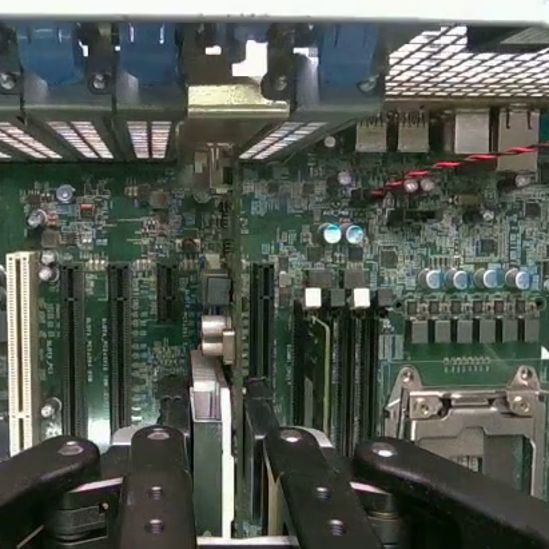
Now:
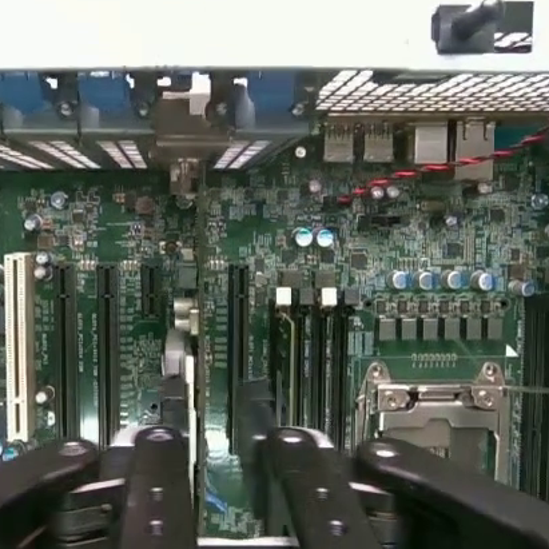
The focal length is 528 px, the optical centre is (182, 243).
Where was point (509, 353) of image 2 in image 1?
[545, 355]
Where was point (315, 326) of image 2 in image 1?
[344, 329]
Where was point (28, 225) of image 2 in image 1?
[32, 221]
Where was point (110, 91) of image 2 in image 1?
[156, 59]
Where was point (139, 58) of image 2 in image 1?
[219, 4]
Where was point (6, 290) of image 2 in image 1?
[7, 293]
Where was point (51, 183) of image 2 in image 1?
[57, 175]
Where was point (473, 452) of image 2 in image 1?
[508, 461]
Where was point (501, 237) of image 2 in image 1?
[536, 232]
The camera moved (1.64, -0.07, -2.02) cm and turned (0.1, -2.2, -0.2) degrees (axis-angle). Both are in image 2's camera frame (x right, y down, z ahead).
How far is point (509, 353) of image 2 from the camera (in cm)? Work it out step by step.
Same point in image 1: (545, 355)
Lens distortion: small
Corrected for the turn = (545, 355) rotated by (-0.1, 2.2, 0.2) degrees = (575, 360)
Disparity in x = 575 − 509 = 66 px
Pixels from centre = 575 − 182 = 393 px
Depth = (focal length × move right − pixels from centre × move ahead) ÷ disparity = (528 × 1.64 − 393 × (-2.02)) ÷ 66 = (865.92 − (-793.86)) ÷ 66 = 1659.78 ÷ 66 = 25.1 cm
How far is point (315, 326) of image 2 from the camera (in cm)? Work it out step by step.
Same point in image 1: (344, 329)
Lens distortion: small
Corrected for the turn = (344, 329) rotated by (-0.1, 2.2, 0.2) degrees = (366, 332)
Disparity in x = 366 − 315 = 51 px
Pixels from centre = 366 − 182 = 184 px
Depth = (focal length × move right − pixels from centre × move ahead) ÷ disparity = (528 × 1.64 − 184 × (-2.02)) ÷ 51 = (865.92 − (-371.68)) ÷ 51 = 1237.6 ÷ 51 = 24.3 cm
